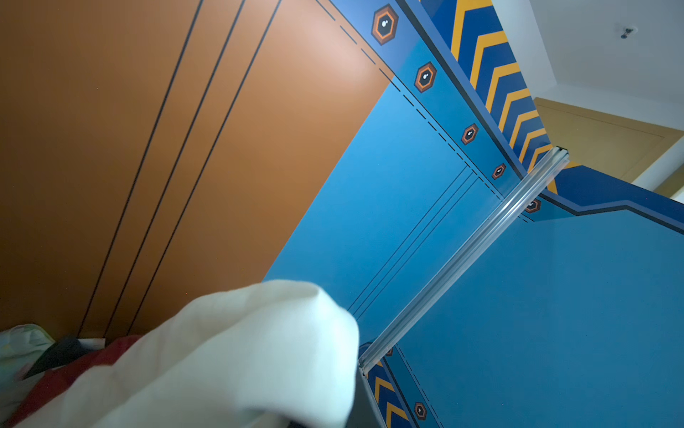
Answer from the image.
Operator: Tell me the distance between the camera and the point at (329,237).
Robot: 0.564 m
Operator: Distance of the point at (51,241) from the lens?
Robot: 0.357 m
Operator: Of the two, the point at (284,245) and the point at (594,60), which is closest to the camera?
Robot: the point at (284,245)
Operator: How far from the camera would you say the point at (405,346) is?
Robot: 0.880 m
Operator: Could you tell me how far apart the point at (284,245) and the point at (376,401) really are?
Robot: 0.752 m
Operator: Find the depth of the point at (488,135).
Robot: 0.579 m
